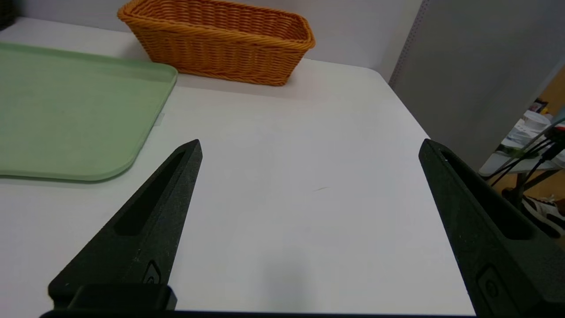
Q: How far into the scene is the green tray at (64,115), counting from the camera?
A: around 334 millimeters
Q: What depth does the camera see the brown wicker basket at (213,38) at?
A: around 416 millimeters
